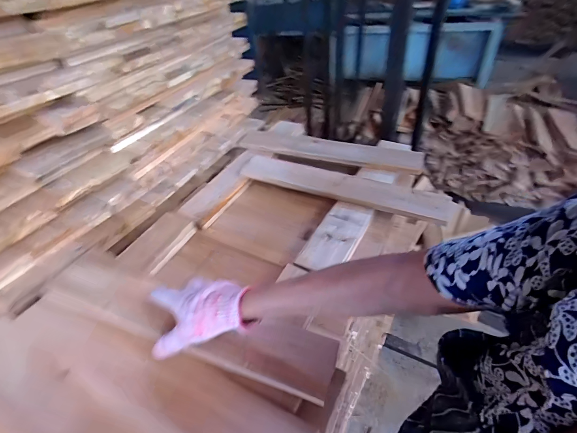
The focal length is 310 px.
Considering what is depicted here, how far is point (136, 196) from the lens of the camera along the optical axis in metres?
0.677

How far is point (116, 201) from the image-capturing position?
2.106 feet

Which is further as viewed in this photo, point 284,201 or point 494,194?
point 494,194

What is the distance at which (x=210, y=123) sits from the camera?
84.8 centimetres

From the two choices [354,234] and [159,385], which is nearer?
[159,385]

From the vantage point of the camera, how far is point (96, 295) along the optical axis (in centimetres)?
50.2

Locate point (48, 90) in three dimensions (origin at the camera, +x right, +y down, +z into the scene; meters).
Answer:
(-0.391, -0.205, 0.502)

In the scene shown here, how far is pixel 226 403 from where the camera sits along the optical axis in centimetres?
38.2

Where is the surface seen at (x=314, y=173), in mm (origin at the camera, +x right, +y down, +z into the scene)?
(63, -106, 759)

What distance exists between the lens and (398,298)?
367mm

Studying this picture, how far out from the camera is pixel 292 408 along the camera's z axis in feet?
1.234

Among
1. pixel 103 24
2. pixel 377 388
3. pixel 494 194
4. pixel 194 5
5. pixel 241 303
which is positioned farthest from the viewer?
pixel 494 194

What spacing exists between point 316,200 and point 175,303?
0.413 meters

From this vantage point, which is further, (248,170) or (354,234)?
(248,170)

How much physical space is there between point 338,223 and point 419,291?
0.299 meters

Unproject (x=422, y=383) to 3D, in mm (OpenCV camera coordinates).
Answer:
(552, 686, 1270)

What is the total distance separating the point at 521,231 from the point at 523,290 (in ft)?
0.164

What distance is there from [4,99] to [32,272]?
0.312 m

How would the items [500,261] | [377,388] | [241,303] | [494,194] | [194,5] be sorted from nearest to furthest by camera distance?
[500,261] < [241,303] < [194,5] < [377,388] < [494,194]

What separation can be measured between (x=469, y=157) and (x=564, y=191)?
460mm

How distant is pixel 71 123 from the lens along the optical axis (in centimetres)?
55.4

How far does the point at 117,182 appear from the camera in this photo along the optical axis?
0.646 metres

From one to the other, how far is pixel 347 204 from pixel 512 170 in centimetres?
146.7
